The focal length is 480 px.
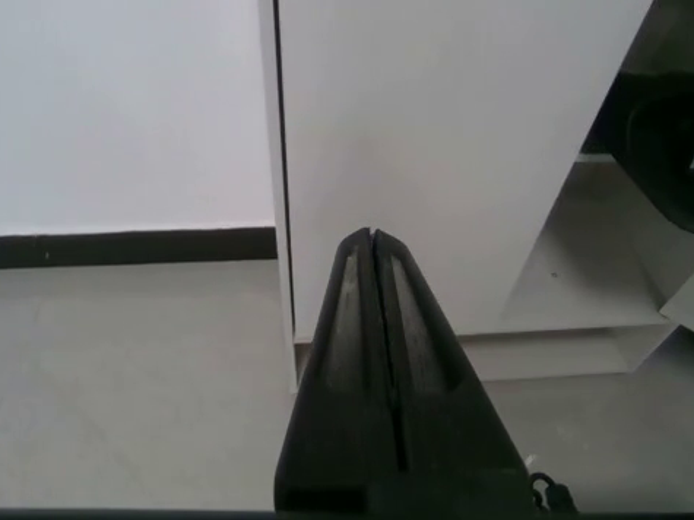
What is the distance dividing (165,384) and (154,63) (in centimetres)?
36.3

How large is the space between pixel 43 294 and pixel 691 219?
71.6 cm

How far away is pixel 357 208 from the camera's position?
1.150 ft

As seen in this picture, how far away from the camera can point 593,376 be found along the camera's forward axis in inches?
24.21

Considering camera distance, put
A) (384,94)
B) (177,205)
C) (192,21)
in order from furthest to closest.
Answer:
(177,205) → (192,21) → (384,94)

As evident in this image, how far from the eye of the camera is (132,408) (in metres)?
0.542

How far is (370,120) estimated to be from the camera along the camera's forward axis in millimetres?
298

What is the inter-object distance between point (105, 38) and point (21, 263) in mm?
347

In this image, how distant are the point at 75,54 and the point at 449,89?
0.392 m

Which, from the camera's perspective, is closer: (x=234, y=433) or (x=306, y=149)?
(x=306, y=149)

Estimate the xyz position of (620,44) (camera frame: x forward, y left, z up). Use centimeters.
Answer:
(28.0, -16.0, 12.7)

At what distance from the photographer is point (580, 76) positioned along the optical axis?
0.293 metres

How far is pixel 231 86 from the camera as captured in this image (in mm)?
500

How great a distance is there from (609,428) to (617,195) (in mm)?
291

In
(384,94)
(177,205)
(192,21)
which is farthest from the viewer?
(177,205)

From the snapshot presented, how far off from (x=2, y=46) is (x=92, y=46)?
88mm

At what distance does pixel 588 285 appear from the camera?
548 millimetres

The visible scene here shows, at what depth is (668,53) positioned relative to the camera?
51.3 centimetres

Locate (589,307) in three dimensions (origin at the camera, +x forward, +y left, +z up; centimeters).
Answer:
(53.0, -26.9, -5.3)

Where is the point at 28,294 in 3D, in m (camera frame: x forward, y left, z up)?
(0.622, 0.433, -0.046)

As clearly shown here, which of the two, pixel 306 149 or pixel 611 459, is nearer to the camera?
pixel 306 149

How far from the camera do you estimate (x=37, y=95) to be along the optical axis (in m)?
0.487
